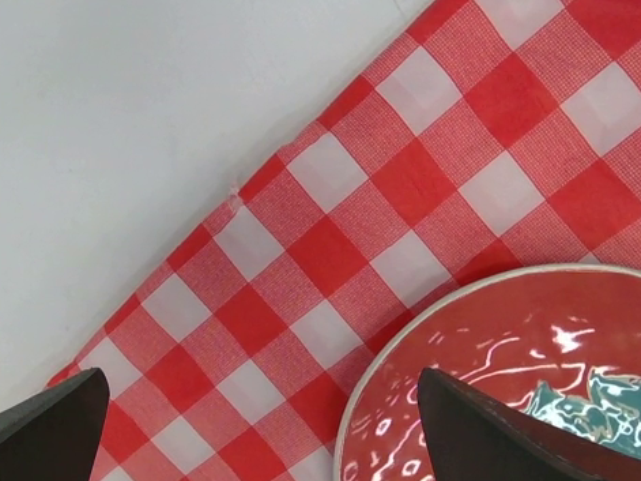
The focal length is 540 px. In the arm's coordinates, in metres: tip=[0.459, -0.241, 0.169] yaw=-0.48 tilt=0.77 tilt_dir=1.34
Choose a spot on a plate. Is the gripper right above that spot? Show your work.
Plate: pixel (587, 348)
Spot straight below the gripper: (326, 314)
Error right in the image ~ 0.127 m
Error up in the image ~ -0.013 m
Image right, in the arm's axes = (cos(yaw), sin(yaw)) = (cos(-0.48), sin(-0.48)) = (0.887, -0.462)
Image up, in the arm's axes = (-sin(yaw), cos(yaw)) = (0.462, 0.887)
Move = error right * image right + error up * image up = 0.127 * (0.887, -0.462) + (-0.013) * (0.462, 0.887) = (0.107, -0.070) m
Goal = tip + move = (0.459, -0.241) + (0.107, -0.070) = (0.566, -0.311) m
Length of the move = sqrt(0.107**2 + (-0.070)**2) = 0.128 m
Lined up (within 0.02 m)? 0.128 >= 0.02, so no
